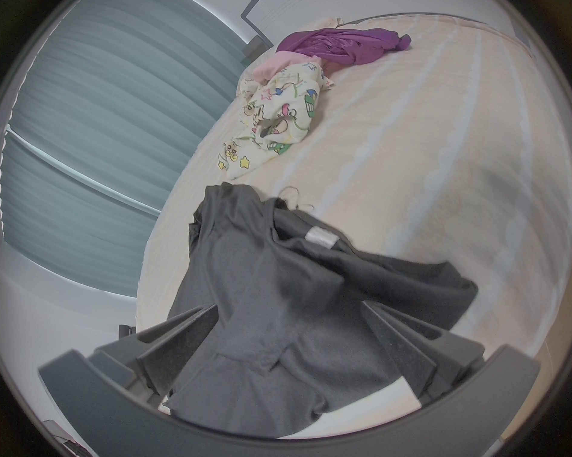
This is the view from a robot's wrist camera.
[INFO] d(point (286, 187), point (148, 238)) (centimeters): 193.7
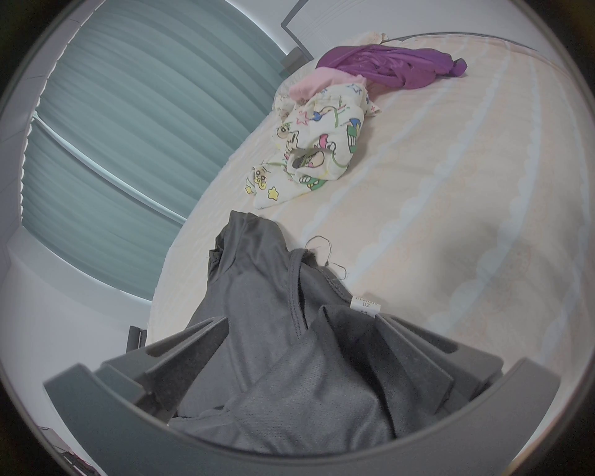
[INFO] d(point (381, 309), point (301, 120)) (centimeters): 24.6
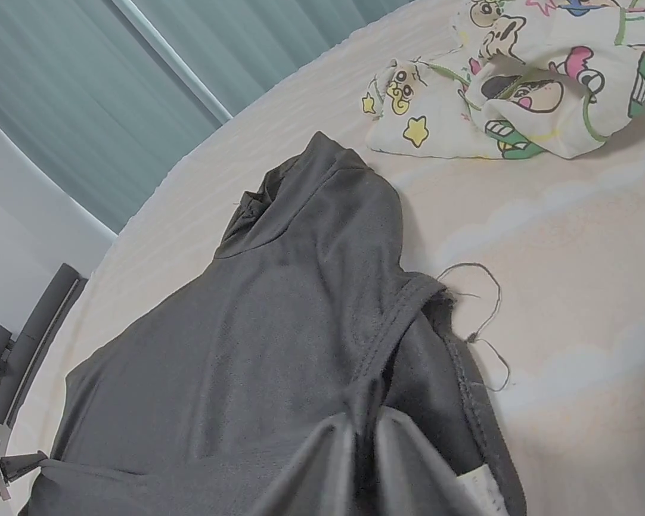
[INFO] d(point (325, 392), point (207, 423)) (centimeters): 9.3
